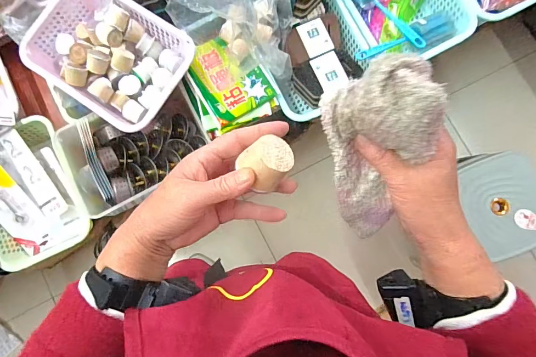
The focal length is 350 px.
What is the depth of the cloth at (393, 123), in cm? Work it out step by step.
Edges: (380, 55), (380, 228)
True span ≈ 15.6 cm
Span in pixels = 228 - 55 = 173 px
Distance = focal length · true span / span in pixels = 350 · 15.6 / 173 = 31.6 cm
